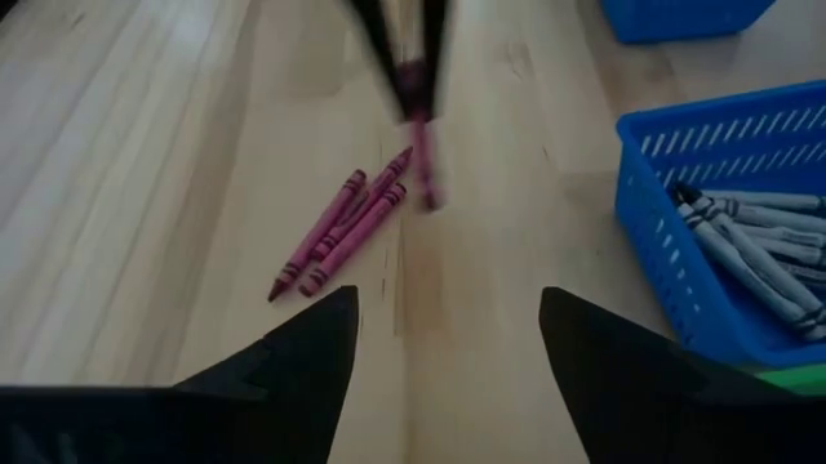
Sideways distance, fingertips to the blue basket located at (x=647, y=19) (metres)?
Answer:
Right: 0.144 metres.
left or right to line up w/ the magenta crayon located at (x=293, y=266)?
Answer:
Left.
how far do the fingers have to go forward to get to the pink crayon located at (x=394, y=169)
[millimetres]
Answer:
152 millimetres.
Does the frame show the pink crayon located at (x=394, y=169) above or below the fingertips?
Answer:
Above.
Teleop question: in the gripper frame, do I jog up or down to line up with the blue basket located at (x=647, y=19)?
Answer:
Up.
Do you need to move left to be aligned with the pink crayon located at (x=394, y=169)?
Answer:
Yes.
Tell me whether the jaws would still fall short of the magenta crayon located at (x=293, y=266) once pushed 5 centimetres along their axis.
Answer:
Yes.
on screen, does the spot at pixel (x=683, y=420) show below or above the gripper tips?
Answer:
Below.
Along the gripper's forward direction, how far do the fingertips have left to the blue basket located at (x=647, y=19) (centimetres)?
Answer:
21.3 centimetres.
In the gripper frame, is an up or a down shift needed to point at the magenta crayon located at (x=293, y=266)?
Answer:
Down.
